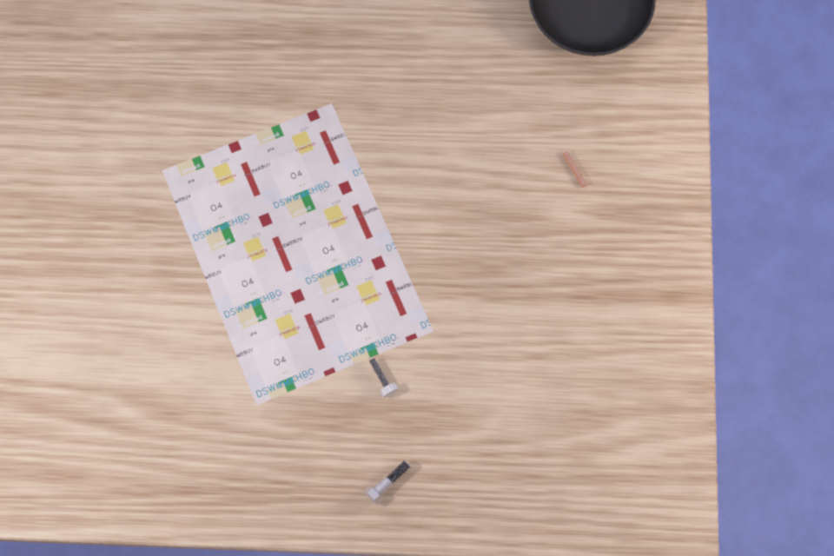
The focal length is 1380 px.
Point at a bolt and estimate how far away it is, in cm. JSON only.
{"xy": [387, 387], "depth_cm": 148.4}
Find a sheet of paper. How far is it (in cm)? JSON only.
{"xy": [295, 254], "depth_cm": 154.6}
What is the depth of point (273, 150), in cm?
158.1
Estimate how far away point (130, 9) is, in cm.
163.3
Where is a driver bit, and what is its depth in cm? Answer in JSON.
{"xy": [574, 169], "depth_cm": 156.6}
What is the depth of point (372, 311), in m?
1.527
